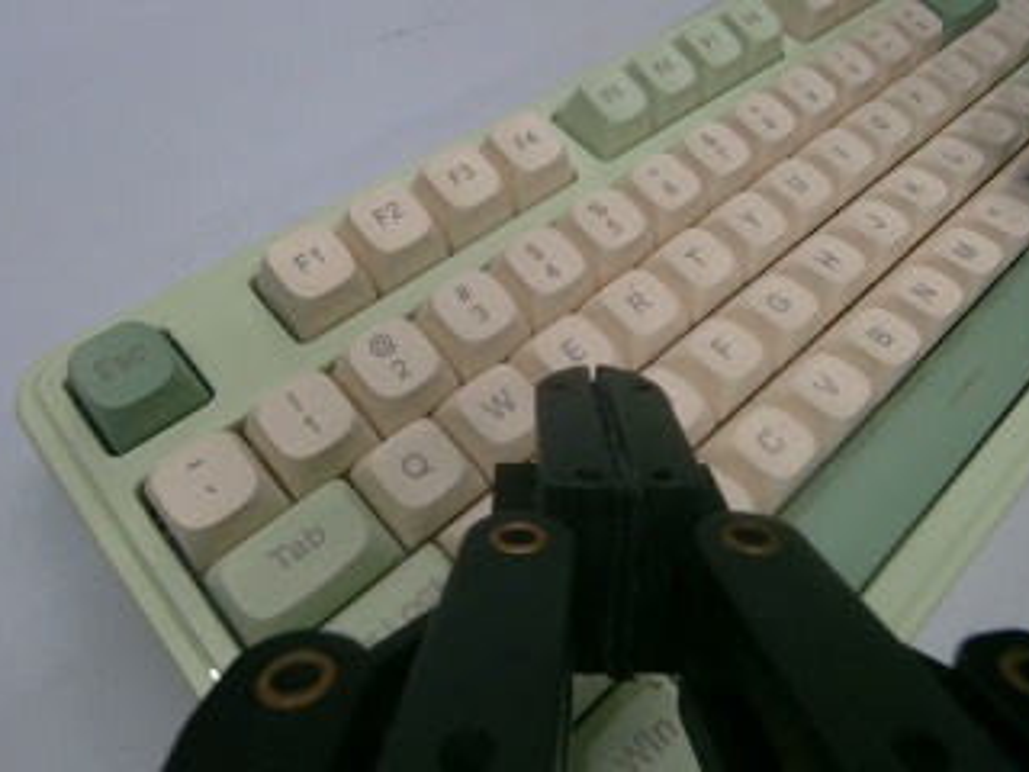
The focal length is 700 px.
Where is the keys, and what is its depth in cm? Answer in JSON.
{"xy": [593, 342], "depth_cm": 13.8}
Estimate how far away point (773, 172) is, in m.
0.168
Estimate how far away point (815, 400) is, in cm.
13.4
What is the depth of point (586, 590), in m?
0.074
